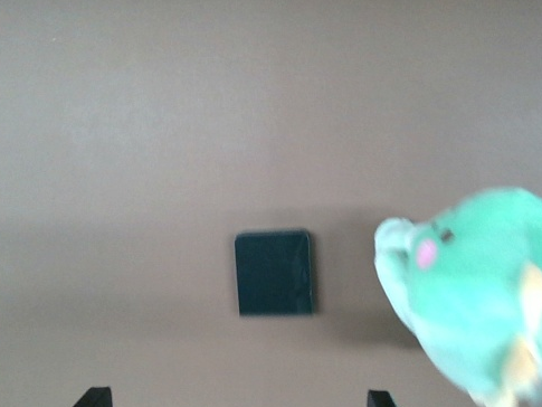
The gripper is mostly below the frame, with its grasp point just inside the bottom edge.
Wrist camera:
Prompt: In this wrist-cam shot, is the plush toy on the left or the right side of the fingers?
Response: right

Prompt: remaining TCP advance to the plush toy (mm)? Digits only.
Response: 66

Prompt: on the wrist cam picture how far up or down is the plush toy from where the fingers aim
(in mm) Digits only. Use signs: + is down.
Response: -31

